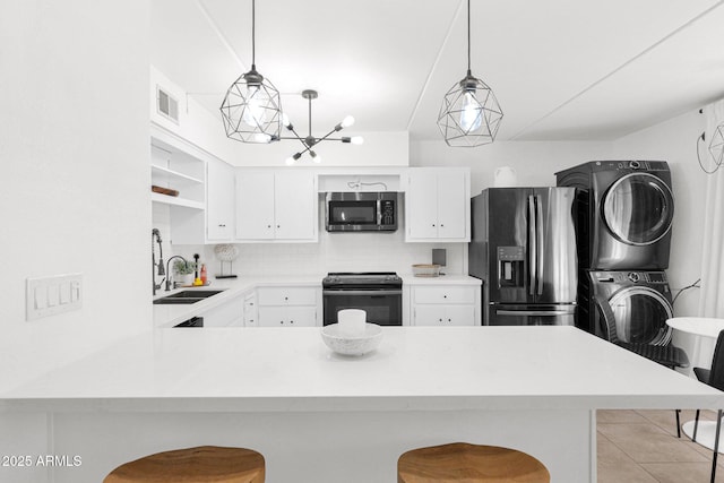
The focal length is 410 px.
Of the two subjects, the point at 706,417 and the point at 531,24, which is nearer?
the point at 531,24

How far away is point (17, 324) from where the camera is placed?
1.07 metres

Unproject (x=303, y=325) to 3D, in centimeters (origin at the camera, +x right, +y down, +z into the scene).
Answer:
(-58, 83, 405)

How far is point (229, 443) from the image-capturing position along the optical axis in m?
1.24

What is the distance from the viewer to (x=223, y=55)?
8.32ft

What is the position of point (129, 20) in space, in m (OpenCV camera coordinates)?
(-0.91, -0.86, 1.58)

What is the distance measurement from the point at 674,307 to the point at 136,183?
4.50m

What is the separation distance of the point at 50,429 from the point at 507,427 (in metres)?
1.37

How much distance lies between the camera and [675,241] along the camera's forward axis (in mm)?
3789

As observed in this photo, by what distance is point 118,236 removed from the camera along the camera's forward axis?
150 centimetres

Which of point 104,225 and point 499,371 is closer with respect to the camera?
point 499,371

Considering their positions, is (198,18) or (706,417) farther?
(706,417)

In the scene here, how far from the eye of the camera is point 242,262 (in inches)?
184

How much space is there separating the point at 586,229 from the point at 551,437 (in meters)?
3.00

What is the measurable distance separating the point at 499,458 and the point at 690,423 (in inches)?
80.8

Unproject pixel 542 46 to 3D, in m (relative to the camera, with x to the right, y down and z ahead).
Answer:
(1.09, -1.17, 2.46)

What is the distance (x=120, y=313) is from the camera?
152cm

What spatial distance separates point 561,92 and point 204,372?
10.7 ft

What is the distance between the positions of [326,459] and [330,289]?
279 cm

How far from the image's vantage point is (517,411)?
1.28 metres

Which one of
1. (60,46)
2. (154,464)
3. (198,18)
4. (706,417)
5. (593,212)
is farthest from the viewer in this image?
(593,212)

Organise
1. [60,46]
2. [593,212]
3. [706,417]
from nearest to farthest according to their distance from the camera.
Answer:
[60,46]
[706,417]
[593,212]

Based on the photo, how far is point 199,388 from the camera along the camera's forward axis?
1.05 metres
